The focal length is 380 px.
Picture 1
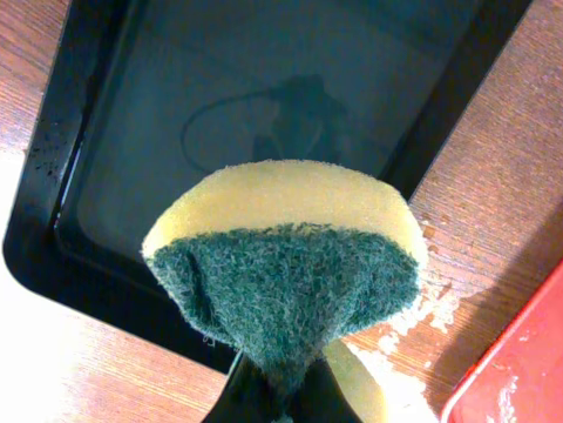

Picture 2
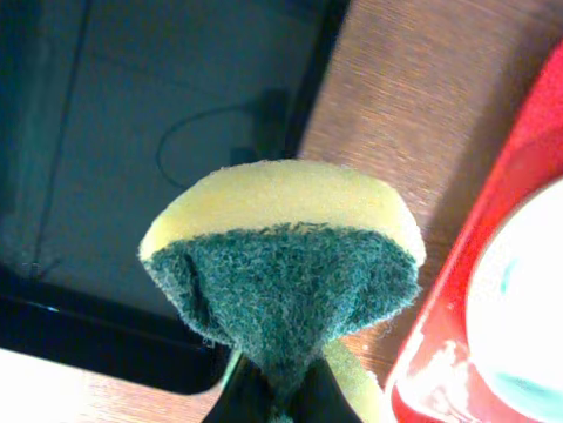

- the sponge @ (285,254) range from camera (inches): 3
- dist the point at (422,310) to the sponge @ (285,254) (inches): 9
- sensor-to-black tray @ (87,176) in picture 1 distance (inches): 9
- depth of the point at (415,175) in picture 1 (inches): 8
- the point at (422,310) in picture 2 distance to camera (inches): 10
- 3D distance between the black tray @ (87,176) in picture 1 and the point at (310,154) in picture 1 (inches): 5
